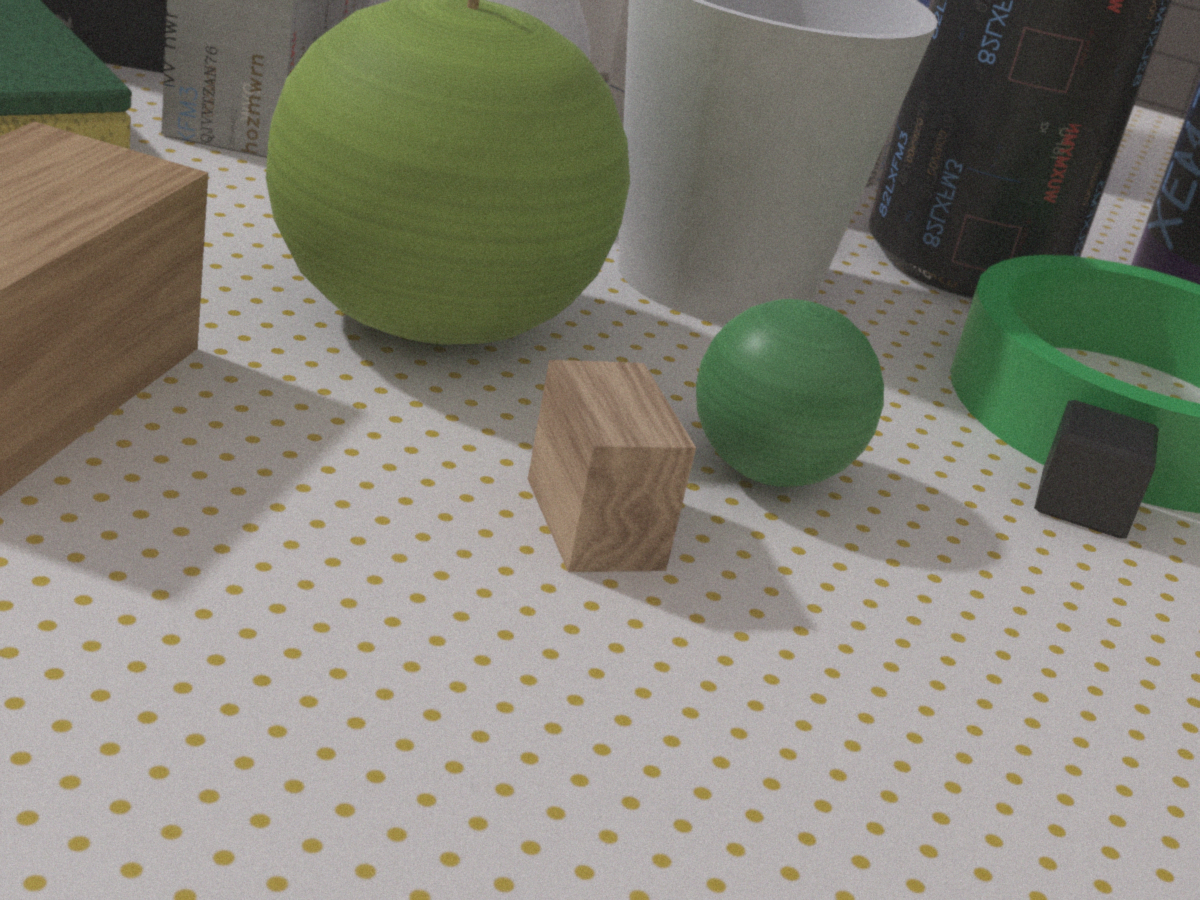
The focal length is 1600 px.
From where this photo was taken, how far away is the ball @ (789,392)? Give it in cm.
32.2 cm
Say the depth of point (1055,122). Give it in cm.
43.0 cm
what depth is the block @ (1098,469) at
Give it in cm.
34.7 cm
